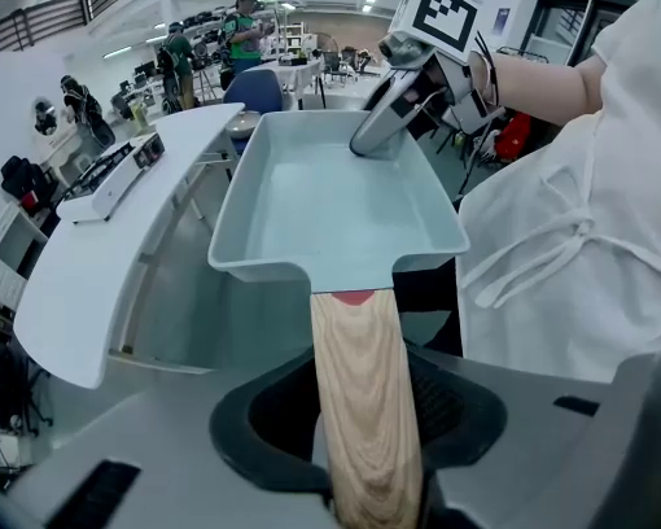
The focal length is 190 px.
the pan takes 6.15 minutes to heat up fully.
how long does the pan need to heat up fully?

it needs 6.15 minutes to heat up fully.

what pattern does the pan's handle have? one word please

woodgrain

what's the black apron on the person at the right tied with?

the apron isn't black, it's white, and it's tied with a white bow.

Tell me how far into the scene the pan seen at (329,193) sits, measured from the camera. Give it in m. Tell me briefly.

It's about 0.150 meters away.

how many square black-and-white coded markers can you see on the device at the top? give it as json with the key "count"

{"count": 1}

